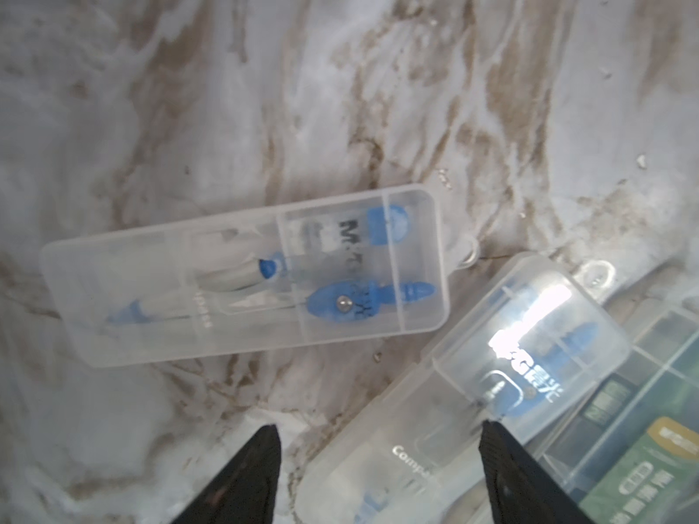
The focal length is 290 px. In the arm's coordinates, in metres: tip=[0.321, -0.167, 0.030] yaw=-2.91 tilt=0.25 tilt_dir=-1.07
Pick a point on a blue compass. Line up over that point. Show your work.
Blue compass: at (245, 277)
Spot straight below the gripper: (386, 401)
Offset right in the picture ≈ -0.049 m
Offset up in the picture ≈ 0.046 m
Picture right, in the arm's axes = (cos(yaw), sin(yaw)) = (cos(-2.91), sin(-2.91)) = (-0.973, -0.230)
Picture up, in the arm's axes = (-sin(yaw), cos(yaw)) = (0.230, -0.973)
Move = offset right × picture right + offset up × picture up = -0.049 × (-0.973, -0.230) + 0.046 × (0.230, -0.973) = (0.058, -0.033) m
New position = tip + move = (0.321, -0.167) + (0.058, -0.033) = (0.379, -0.200) m
Length of the move = √(0.058² + (-0.033)²) = 0.067 m
Lined up before moving (within 0.02 m)? 0.067 ≥ 0.02, so no
